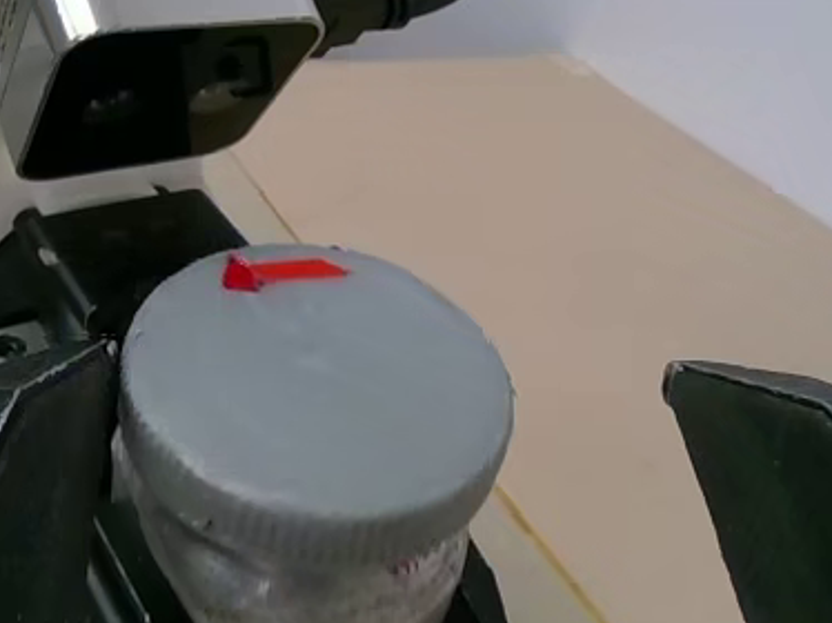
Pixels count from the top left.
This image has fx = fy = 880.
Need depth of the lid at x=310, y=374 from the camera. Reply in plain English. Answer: Roughly 3.9 in from the viewpoint.
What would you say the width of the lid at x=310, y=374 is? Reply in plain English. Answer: Close to 1.7 in.
